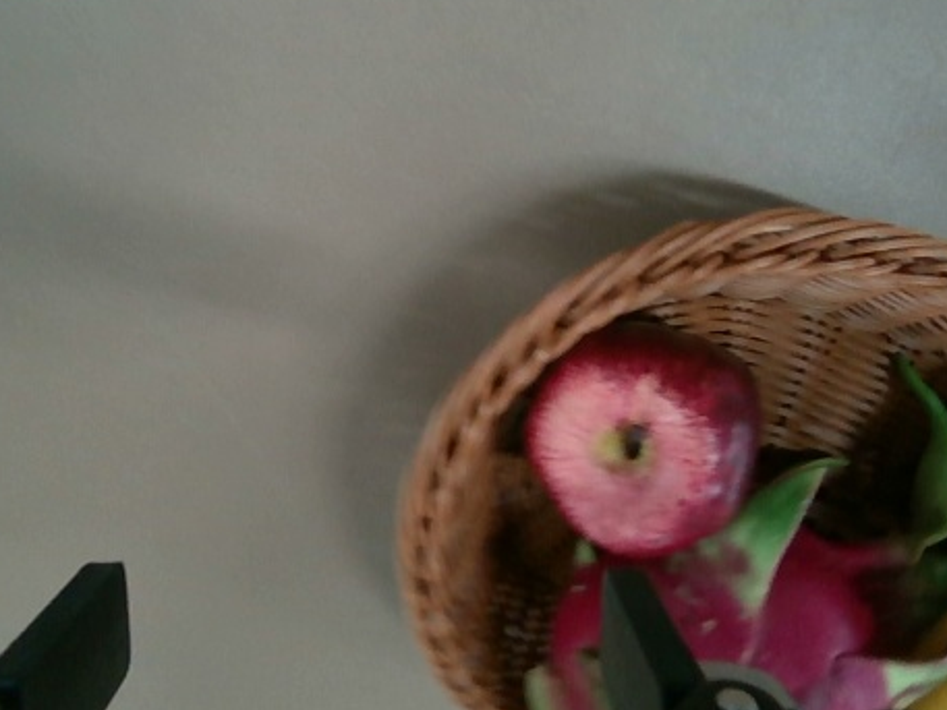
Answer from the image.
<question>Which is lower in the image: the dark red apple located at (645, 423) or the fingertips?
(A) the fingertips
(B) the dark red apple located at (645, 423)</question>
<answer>A</answer>
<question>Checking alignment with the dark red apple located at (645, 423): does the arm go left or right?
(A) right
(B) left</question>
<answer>A</answer>
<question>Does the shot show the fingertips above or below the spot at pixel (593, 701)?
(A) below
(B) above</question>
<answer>B</answer>
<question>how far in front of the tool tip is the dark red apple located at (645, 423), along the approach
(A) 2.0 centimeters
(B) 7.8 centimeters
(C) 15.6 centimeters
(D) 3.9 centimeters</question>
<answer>B</answer>
